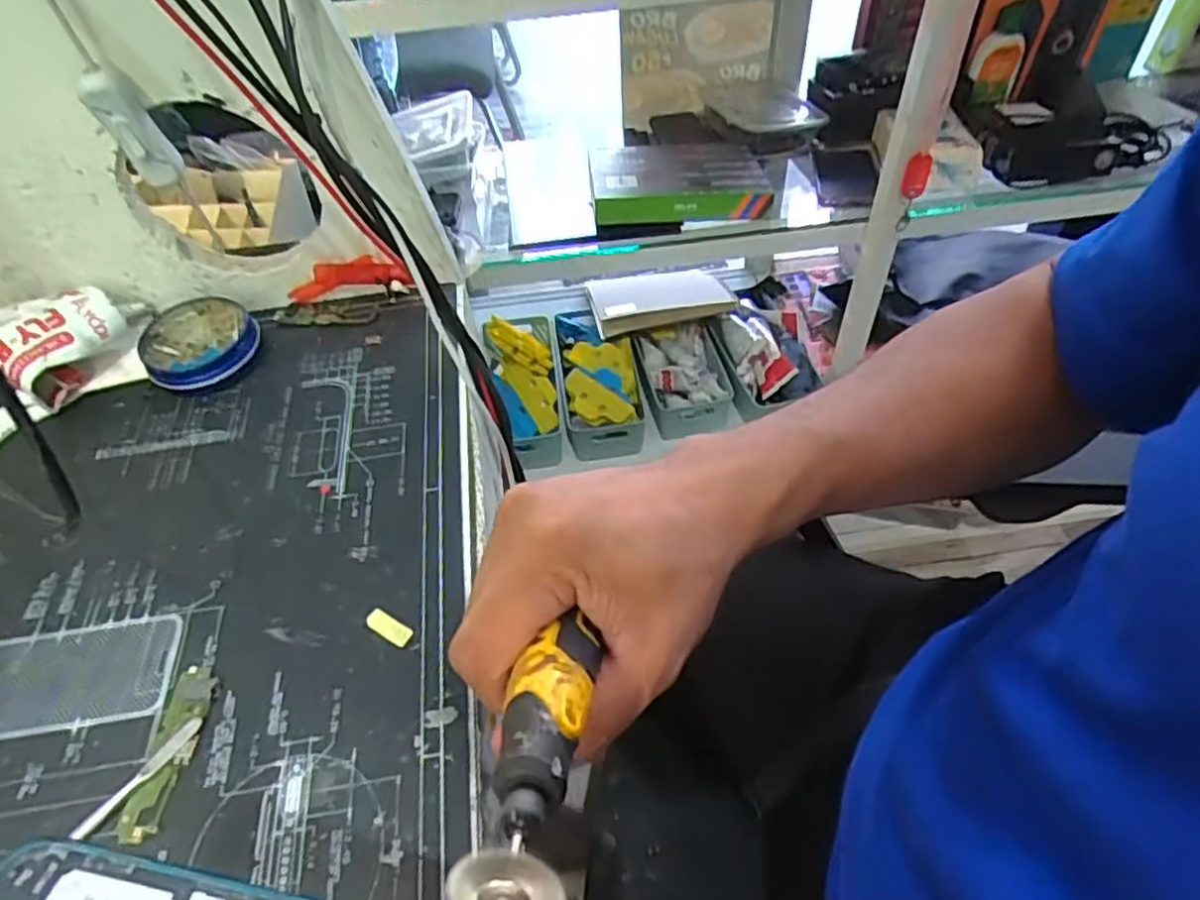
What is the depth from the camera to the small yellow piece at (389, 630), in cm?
31.8
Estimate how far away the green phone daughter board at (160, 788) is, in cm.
28.8
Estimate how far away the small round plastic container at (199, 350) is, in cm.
42.3
